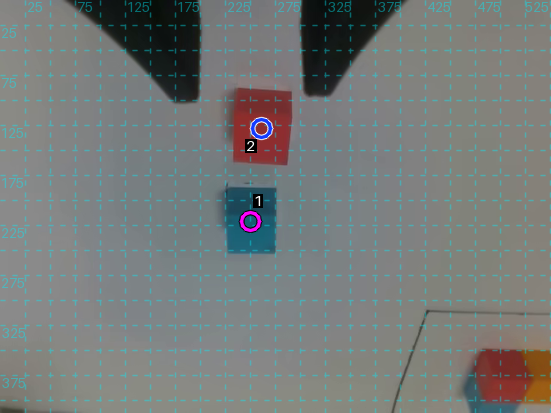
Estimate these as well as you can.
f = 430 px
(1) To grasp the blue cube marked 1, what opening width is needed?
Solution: roughly 48mm
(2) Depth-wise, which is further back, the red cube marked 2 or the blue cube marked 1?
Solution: the blue cube
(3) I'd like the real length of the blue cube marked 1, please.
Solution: roughly 69mm
